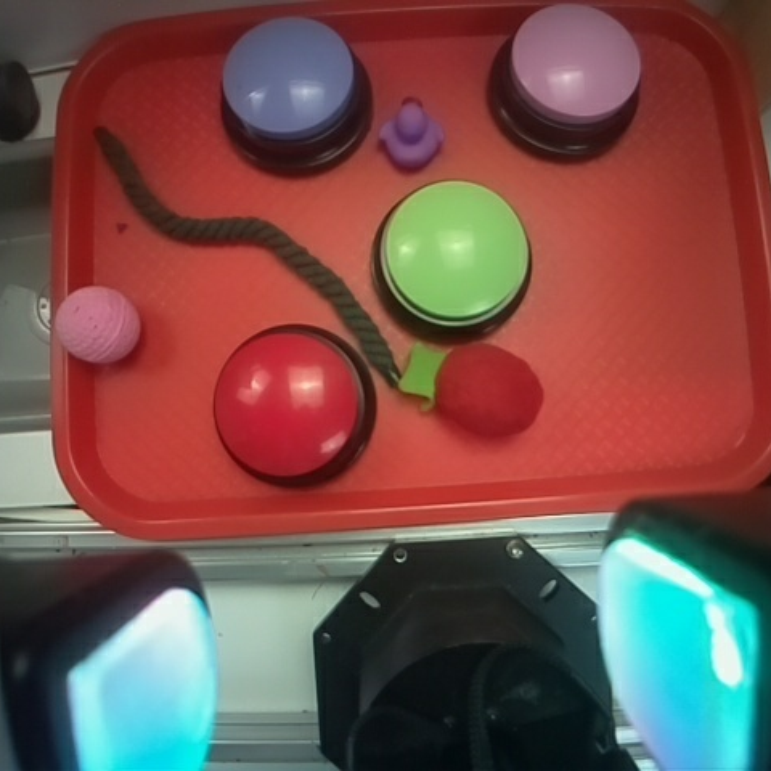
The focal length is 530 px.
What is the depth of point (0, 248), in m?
0.333
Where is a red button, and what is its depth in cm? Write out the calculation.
Position in the image: (293, 400)
Opposite edges: (214, 405), (375, 405)
Size in the image = 375 - 214 = 161 px
Physical size: about 7.9 cm
Distance from the camera = focal length * physical size / size in the image = 530 * 7.9 / 161 = 26.0 cm
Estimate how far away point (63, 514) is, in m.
0.290
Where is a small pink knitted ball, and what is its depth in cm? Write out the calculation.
Position in the image: (98, 326)
Opposite edges: (53, 325), (140, 325)
Size in the image = 140 - 53 = 87 px
Physical size: about 4.2 cm
Distance from the camera = focal length * physical size / size in the image = 530 * 4.2 / 87 = 25.6 cm
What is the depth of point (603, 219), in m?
0.300
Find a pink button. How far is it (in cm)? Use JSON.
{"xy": [574, 68], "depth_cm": 27.4}
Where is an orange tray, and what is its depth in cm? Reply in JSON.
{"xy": [651, 322], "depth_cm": 29.7}
